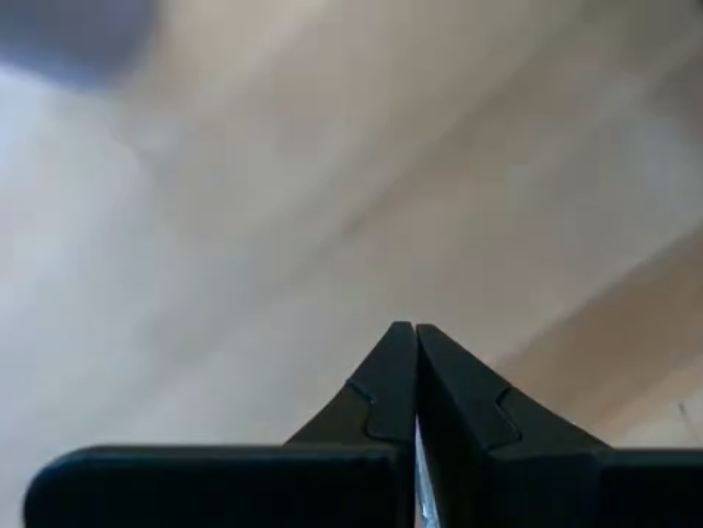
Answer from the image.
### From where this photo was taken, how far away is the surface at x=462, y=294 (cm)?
16.2

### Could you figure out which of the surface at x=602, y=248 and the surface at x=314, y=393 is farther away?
surface at x=314, y=393

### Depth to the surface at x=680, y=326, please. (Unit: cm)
14.7

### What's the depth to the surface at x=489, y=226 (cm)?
15.8

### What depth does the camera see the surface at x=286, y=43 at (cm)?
16.9

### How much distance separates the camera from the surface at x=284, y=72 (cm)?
17.0

